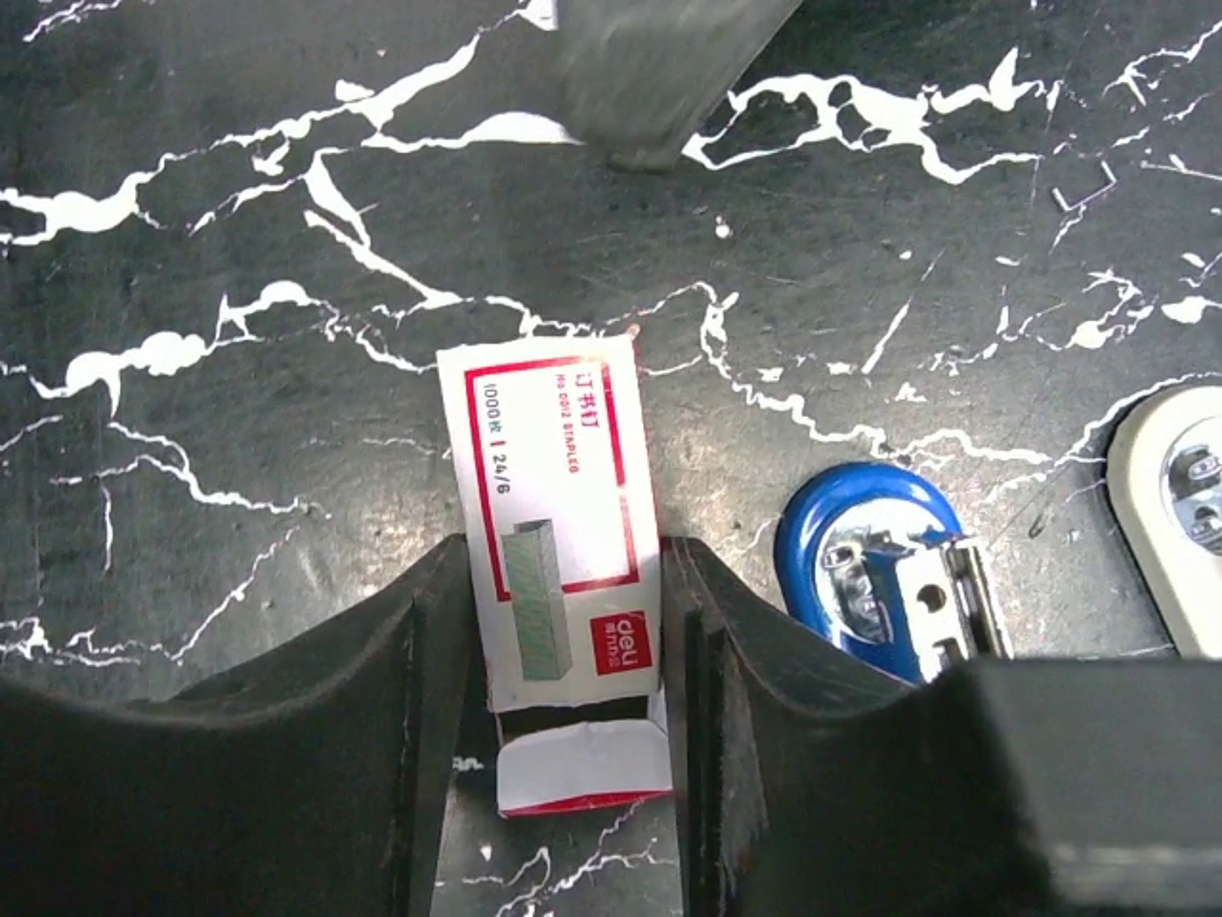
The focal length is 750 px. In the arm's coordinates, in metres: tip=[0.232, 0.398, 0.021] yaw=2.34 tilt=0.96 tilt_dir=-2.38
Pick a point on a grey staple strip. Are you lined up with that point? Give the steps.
Grey staple strip: pixel (531, 564)
Spot straight below the gripper: (571, 550)
Gap right in the image: about -0.007 m
Gap up in the image: about -0.002 m
Image right, in the arm's axes = (cos(yaw), sin(yaw)) = (cos(2.34), sin(2.34)) = (-0.696, 0.718)
Image up, in the arm's axes = (-sin(yaw), cos(yaw)) = (-0.718, -0.696)
Move = gap right * image right + gap up * image up = -0.007 * (-0.696, 0.718) + (-0.002) * (-0.718, -0.696) = (0.006, -0.004) m
New position = tip + move = (0.232, 0.398) + (0.006, -0.004) = (0.238, 0.394) m
Length of the move = sqrt(0.006^2 + (-0.004)^2) = 0.007 m
Lined up (within 0.02 m)? 0.007 < 0.02, so yes
